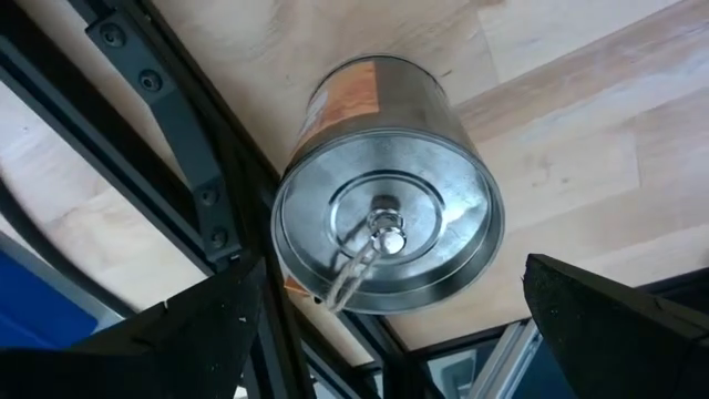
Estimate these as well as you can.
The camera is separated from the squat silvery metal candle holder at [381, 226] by 12.4cm.
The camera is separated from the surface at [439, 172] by 11.4cm.
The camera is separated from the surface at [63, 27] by 16.4cm.
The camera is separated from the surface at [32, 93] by 16.4cm.
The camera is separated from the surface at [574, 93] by 18.3cm.
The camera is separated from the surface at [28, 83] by 16.3cm.
